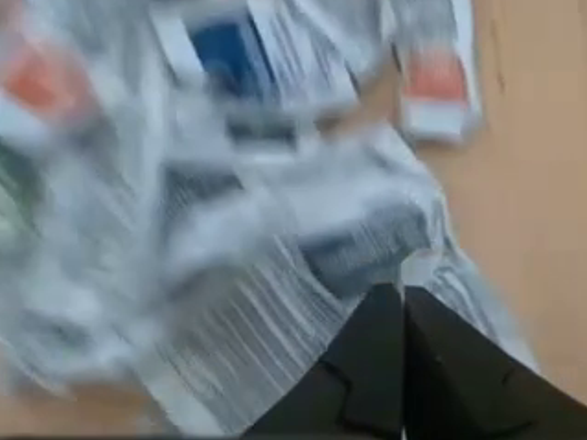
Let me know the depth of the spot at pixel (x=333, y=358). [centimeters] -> 7.8 centimeters
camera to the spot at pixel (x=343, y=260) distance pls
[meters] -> 0.163 meters
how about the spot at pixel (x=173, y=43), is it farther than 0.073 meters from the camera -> yes
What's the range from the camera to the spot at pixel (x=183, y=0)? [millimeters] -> 173 millimeters
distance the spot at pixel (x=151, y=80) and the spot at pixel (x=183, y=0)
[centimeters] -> 2.8 centimeters
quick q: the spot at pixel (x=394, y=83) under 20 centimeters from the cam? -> yes
